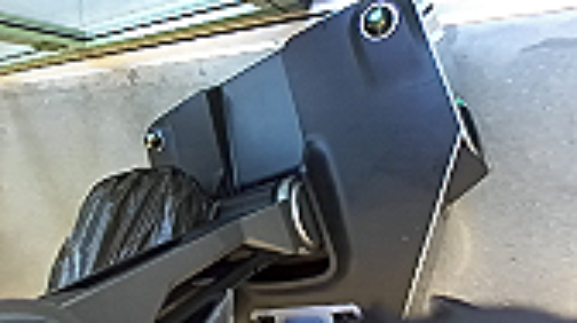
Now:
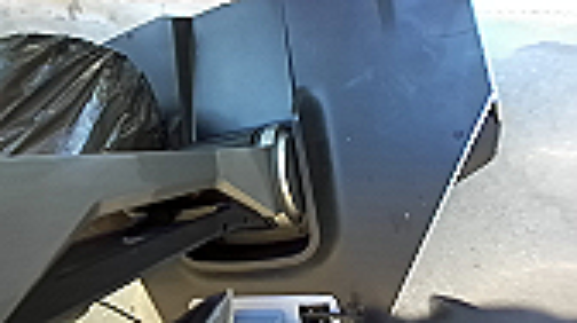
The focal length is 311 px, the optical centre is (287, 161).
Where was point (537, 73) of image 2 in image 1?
[545, 70]
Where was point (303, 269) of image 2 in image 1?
[331, 284]
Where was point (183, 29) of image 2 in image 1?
[215, 97]
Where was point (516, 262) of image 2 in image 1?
[553, 254]
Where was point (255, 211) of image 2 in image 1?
[278, 252]
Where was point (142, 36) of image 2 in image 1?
[186, 110]
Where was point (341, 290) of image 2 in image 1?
[361, 300]
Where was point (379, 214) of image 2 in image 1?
[382, 238]
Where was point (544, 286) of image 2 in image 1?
out of view
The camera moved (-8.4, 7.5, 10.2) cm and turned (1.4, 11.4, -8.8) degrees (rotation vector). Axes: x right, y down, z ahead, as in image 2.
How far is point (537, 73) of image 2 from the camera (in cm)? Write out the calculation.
Same point in image 1: (545, 70)
Lens distortion: small
Without the rotation = (545, 70) rotated by (-1.4, -11.4, 8.8) degrees = (462, 120)
Shift in x = 462 − 537 = -75 px
Pixels from centre = 462 − 287 = 175 px
Depth = (focal length × move right − pixels from centre × move ahead) / shift = (311 × (-8.4) − 175 × 10.2) / (-75) = (-2612.4 − 1785) / (-75) = -4397.4 / (-75) = 58.6 cm
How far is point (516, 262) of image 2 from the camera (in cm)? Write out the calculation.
Same point in image 1: (553, 254)
Lens distortion: small
Without the rotation = (553, 254) rotated by (-1.4, -11.4, 8.8) degrees = (447, 281)
Shift in x = 447 − 516 = -69 px
Pixels from centre = 447 − 287 = 160 px
Depth = (focal length × move right − pixels from centre × move ahead) / shift = (311 × (-8.4) − 160 × 10.2) / (-69) = (-2612.4 − 1632) / (-69) = -4244.4 / (-69) = 61.5 cm
